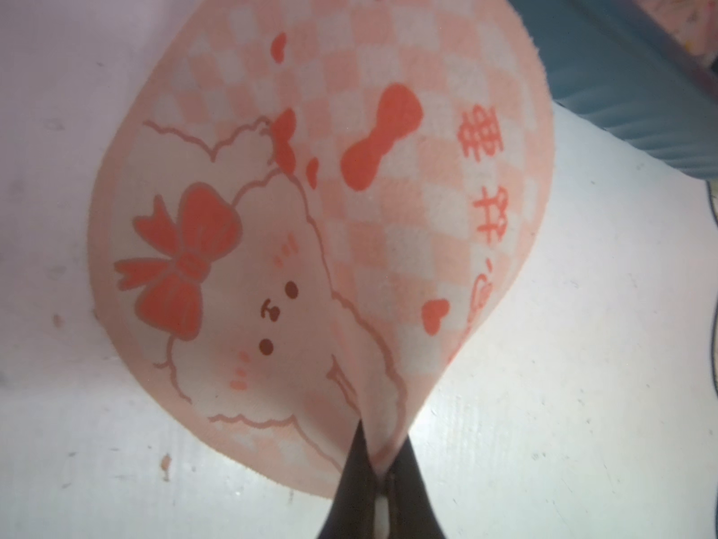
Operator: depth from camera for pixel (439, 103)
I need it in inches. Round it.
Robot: 3 in
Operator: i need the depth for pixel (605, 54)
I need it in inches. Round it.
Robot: 5 in
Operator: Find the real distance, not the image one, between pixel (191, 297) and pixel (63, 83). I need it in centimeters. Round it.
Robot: 8 cm
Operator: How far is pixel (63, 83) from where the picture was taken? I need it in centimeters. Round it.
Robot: 11 cm
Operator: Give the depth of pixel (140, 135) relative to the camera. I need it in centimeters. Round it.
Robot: 12 cm
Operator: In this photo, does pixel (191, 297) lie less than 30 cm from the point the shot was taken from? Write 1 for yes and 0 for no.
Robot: 1
